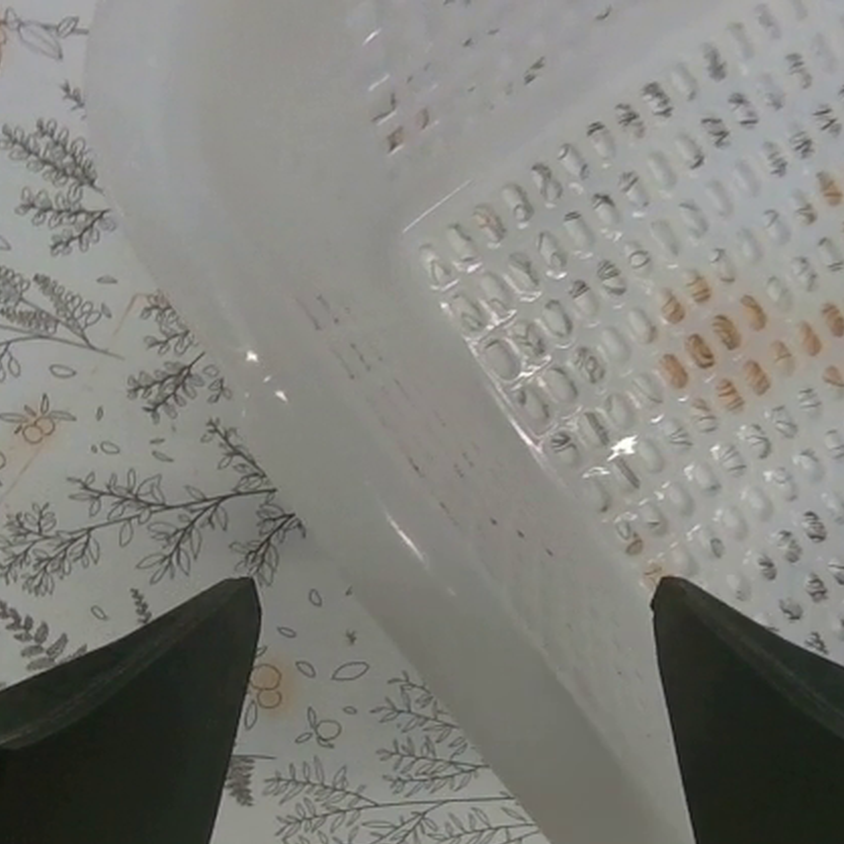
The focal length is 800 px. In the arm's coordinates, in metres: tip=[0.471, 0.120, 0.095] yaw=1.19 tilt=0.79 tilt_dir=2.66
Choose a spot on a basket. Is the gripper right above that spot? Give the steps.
Basket: at (587, 298)
Spot straight below the gripper: (427, 538)
Offset right in the image ≈ 0.045 m
Offset up in the image ≈ 0.068 m
Image right, in the arm's axes = (cos(yaw), sin(yaw)) = (cos(1.19), sin(1.19)) = (0.372, 0.928)
Image up, in the arm's axes = (-sin(yaw), cos(yaw)) = (-0.928, 0.372)
Move = offset right * image right + offset up * image up = 0.045 * (0.372, 0.928) + 0.068 * (-0.928, 0.372) = (-0.046, 0.067) m
Goal = tip + move = (0.471, 0.120) + (-0.046, 0.067) = (0.425, 0.187) m
Distance to move = sqrt((-0.046)^2 + 0.067^2) = 0.081 m
Lined up (within 0.02 m)? 0.081 >= 0.02, so no
